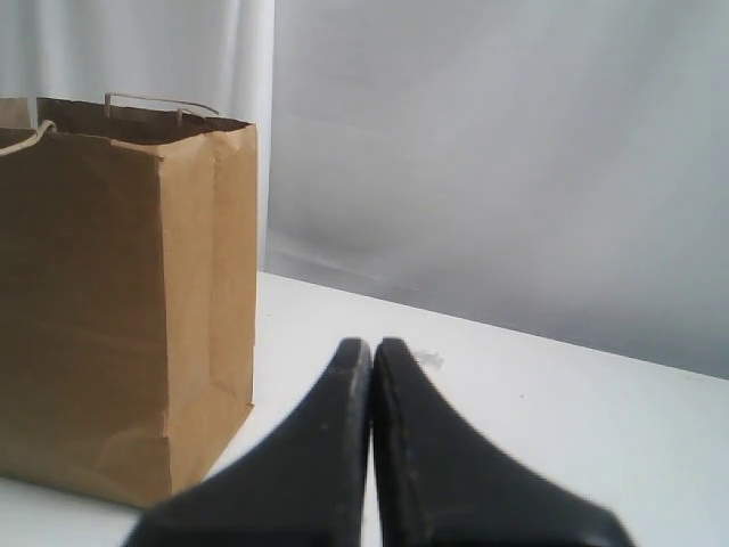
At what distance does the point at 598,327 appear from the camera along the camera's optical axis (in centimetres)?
82.0

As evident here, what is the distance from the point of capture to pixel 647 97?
70.1cm

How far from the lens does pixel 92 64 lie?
3.128 ft

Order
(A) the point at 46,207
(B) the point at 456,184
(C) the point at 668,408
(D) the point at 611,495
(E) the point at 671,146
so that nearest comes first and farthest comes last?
(A) the point at 46,207, (D) the point at 611,495, (C) the point at 668,408, (E) the point at 671,146, (B) the point at 456,184

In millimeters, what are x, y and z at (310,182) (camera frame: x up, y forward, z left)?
(111, 928, 87)

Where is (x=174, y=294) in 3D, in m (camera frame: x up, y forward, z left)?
(-0.029, 0.367, 0.123)

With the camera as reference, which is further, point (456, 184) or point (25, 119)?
point (456, 184)

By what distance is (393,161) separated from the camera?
0.857m

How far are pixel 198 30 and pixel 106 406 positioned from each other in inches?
25.51

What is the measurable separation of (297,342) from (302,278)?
0.334m

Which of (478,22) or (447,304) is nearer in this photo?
(478,22)

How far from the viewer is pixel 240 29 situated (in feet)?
2.747

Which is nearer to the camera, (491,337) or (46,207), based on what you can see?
(46,207)

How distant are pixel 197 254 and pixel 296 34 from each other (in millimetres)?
563

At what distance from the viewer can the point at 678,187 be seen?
2.367 ft

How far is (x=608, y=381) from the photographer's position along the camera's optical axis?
64.1 centimetres

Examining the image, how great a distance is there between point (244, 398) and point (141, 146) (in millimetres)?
277

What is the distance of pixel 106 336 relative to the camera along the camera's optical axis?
37.5 centimetres

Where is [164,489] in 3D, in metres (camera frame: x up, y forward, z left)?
(-0.173, 0.411, 0.144)

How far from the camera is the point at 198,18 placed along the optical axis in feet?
2.802

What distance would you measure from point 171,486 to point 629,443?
41.2 cm

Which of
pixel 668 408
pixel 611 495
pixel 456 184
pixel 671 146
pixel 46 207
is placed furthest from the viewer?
pixel 456 184

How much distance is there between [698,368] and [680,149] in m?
0.306
